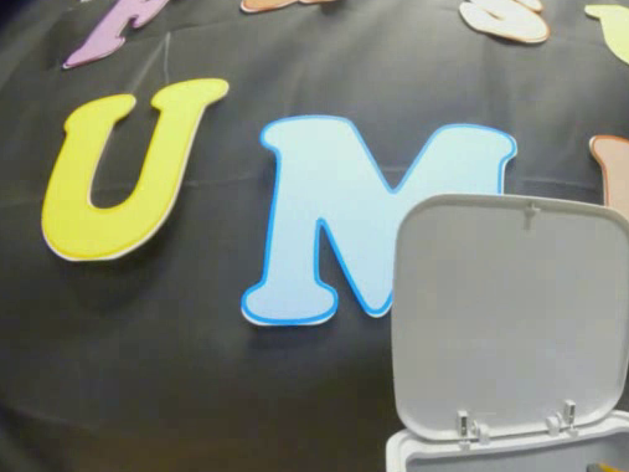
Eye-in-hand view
Query: Depth estimate for the spot at pixel (419, 217), please. Give it in cm.
Result: 29.0 centimeters
Query: What's the distance from my viewpoint to the spot at pixel (566, 181)? Give it in cm.
Result: 62.1 centimeters
Query: Find the depth of the spot at pixel (444, 395). Give it in cm.
Result: 27.1 centimeters
Query: The spot at pixel (618, 27) closer than 30 centimeters to the lens?
Result: no
Query: Tell me the distance from the viewpoint to the spot at pixel (470, 206). Give it in cm.
Result: 28.2 centimeters
Query: How far away from the viewer does the spot at pixel (551, 365) sit? Give it in cm.
Result: 25.6 centimeters
Query: Any idea how far the spot at pixel (444, 395) is from the spot at pixel (566, 181)? Give it in cm.
Result: 56.7 centimeters
